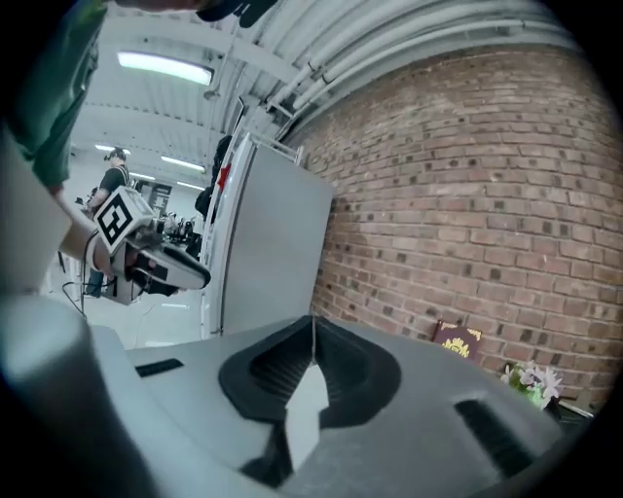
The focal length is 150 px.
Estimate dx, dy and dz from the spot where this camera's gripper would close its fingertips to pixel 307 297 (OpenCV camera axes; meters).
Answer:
(-0.030, 0.257, 0.720)

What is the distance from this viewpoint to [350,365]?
0.069 m

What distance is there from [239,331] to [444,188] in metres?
1.083

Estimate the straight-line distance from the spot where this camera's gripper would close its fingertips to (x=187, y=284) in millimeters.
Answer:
183

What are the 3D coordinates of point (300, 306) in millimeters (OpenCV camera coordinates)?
(-75, 362, 804)

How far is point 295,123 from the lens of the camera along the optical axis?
163.0cm

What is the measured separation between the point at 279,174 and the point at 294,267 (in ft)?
1.514

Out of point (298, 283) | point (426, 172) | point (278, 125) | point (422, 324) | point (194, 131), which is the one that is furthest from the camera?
point (194, 131)

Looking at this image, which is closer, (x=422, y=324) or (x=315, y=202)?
(x=422, y=324)

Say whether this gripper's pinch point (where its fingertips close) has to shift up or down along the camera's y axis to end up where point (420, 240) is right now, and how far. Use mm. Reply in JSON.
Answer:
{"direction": "up", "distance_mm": 66}

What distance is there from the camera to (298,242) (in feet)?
2.438

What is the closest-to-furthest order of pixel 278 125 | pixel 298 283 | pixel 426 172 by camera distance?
pixel 426 172 < pixel 298 283 < pixel 278 125

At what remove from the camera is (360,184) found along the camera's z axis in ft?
2.594

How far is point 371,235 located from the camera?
2.284 feet

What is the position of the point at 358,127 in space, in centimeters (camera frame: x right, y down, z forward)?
(31.7, -81.5, 85.1)

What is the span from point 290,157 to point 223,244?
1123 mm

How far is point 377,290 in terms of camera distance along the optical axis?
0.625 m

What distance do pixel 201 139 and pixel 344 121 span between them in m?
3.156

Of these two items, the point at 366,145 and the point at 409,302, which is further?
the point at 366,145

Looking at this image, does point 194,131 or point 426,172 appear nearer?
point 426,172

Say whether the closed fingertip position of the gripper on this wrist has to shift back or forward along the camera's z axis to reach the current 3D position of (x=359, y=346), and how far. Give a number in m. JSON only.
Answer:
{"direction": "back", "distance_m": 0.038}

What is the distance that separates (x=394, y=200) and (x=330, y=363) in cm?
71.1

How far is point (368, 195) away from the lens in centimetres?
74.0

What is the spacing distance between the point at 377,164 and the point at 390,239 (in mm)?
427

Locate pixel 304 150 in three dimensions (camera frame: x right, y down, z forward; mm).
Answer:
(-97, -989, 1397)

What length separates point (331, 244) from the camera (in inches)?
35.19

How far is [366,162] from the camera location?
77.4 centimetres
